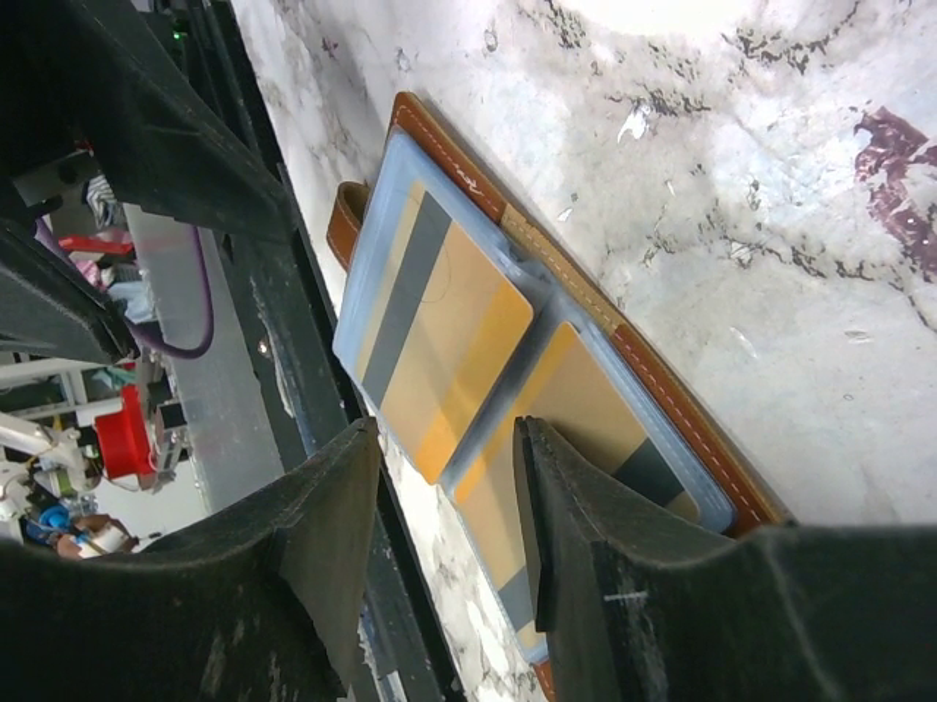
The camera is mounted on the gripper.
how much further forward from the gripper tips to the tan-orange credit card near <447, 344>
1.1 inches.
